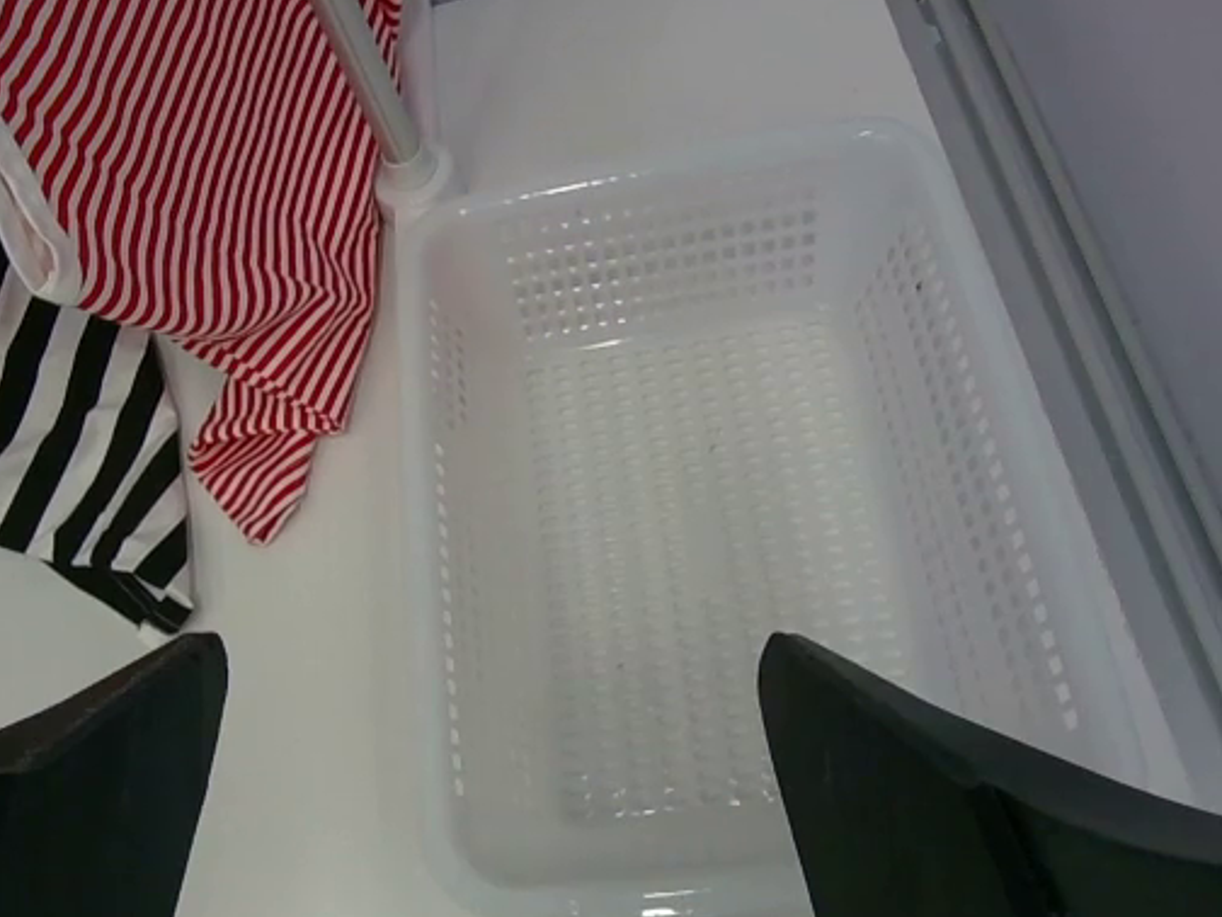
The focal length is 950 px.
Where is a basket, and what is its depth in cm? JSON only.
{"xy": [723, 408], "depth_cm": 52.8}
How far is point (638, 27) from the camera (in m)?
0.648
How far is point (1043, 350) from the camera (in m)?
0.523
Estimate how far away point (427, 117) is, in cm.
61.3
